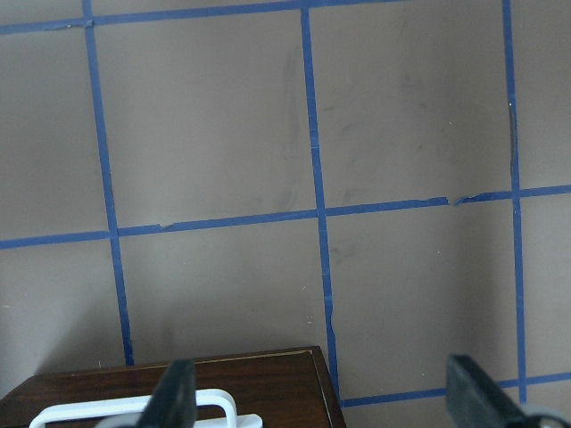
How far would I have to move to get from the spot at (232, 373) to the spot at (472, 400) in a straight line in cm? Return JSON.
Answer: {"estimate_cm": 36.8}
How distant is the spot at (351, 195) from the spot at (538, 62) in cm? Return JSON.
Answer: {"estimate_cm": 27.5}
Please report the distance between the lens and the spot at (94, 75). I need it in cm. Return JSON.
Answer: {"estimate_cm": 46.8}
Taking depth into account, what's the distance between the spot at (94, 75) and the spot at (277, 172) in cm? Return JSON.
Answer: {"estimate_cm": 23.5}
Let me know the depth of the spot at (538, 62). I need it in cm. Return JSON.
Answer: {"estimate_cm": 49.2}
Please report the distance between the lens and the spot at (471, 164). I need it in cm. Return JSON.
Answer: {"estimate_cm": 49.8}
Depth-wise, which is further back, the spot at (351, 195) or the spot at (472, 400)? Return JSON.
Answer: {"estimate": "spot at (351, 195)"}
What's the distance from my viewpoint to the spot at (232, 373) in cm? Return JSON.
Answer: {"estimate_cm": 45.2}
